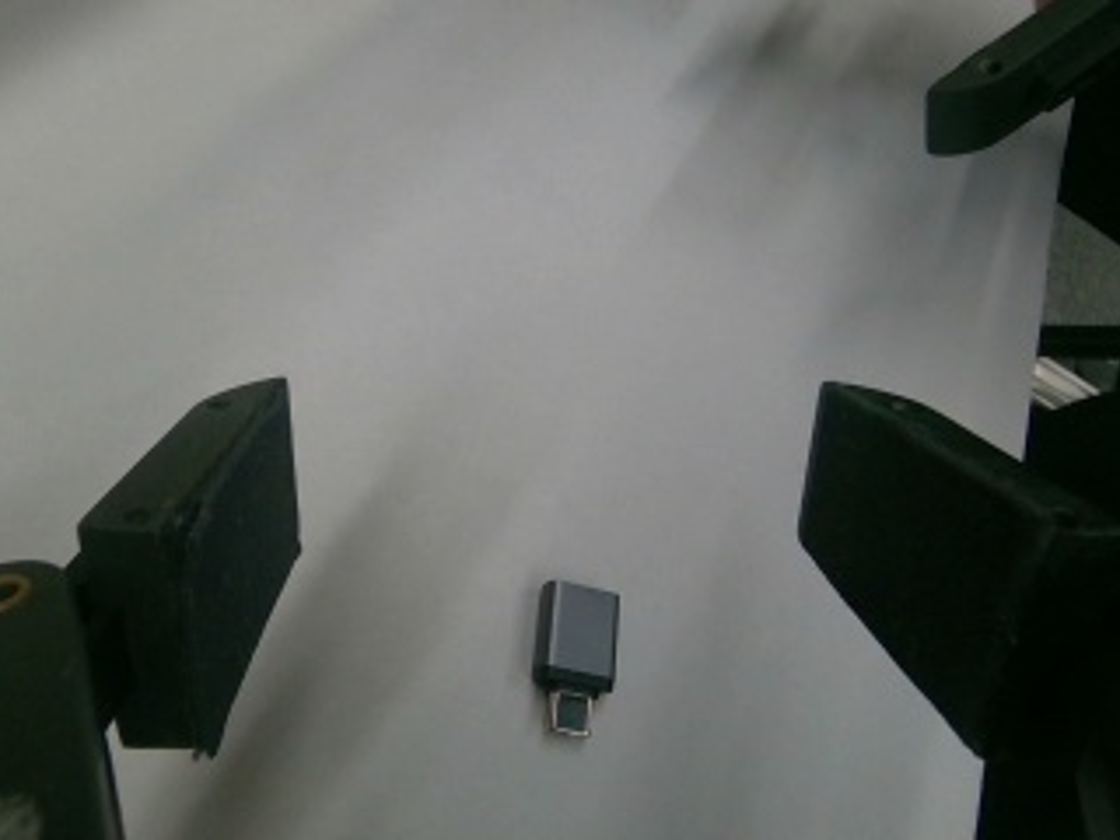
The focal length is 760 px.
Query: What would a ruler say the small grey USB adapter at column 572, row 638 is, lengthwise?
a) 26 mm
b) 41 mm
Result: a
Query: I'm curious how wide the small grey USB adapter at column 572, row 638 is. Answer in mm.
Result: 15 mm
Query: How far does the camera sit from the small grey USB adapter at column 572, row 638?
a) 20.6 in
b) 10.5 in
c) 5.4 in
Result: c
